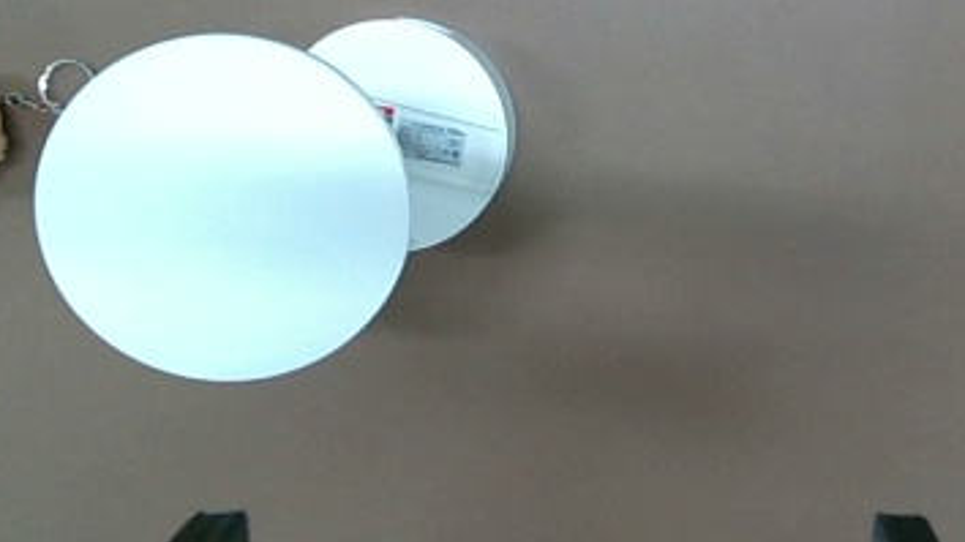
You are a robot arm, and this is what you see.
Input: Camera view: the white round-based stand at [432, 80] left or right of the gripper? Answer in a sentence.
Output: The lateral correction needed for the white round-based stand at [432, 80] is to the left.
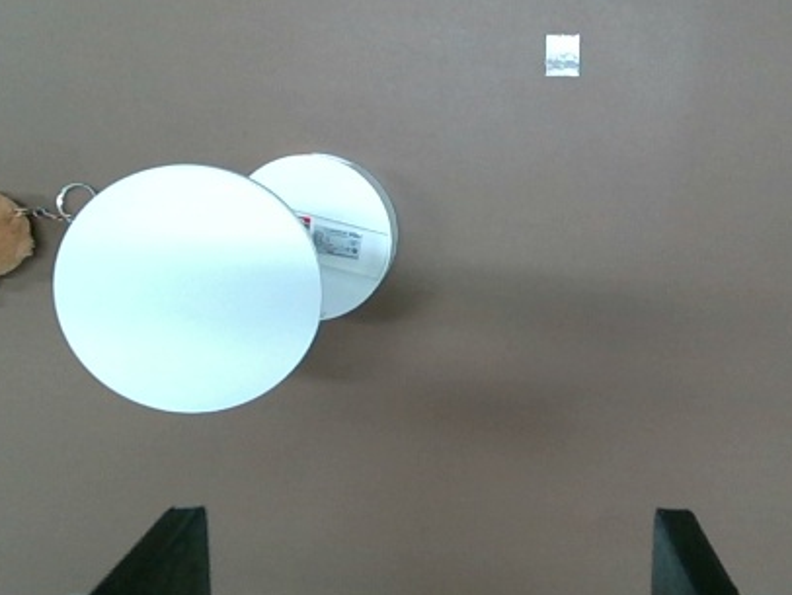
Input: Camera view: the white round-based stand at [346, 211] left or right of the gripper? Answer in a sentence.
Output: The lateral correction needed for the white round-based stand at [346, 211] is to the left.
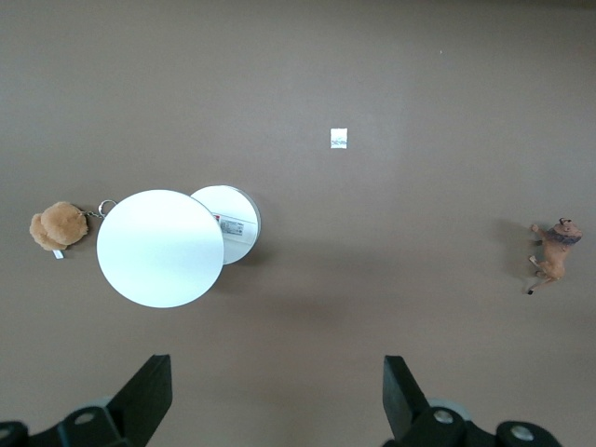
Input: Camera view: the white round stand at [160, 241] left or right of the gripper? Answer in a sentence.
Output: The lateral correction needed for the white round stand at [160, 241] is to the left.
